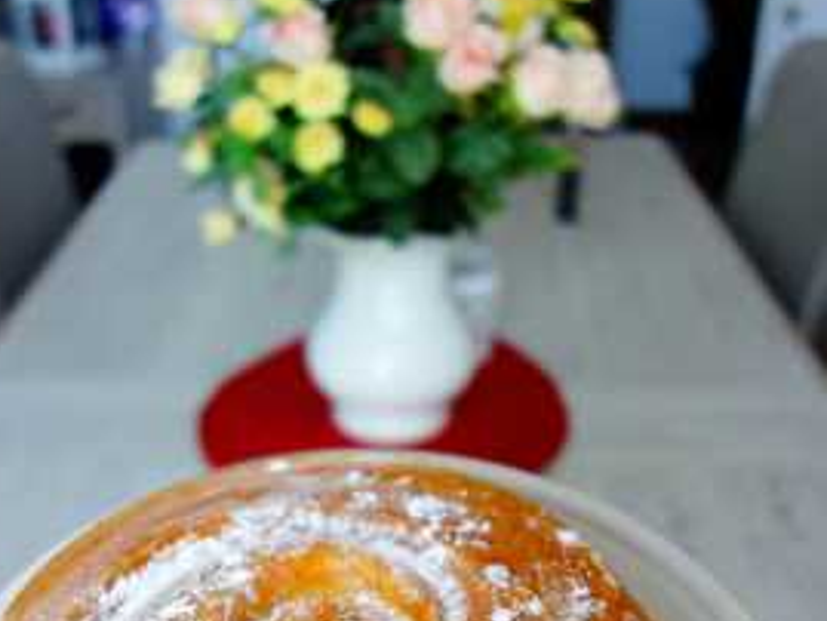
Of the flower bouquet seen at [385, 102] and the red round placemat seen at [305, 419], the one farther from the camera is the red round placemat.
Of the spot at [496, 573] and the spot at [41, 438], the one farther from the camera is the spot at [41, 438].
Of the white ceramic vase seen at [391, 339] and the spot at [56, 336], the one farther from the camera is the spot at [56, 336].
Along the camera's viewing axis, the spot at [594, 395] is 1.66 meters out.
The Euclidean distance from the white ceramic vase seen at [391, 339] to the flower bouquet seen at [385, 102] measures 0.23 meters.
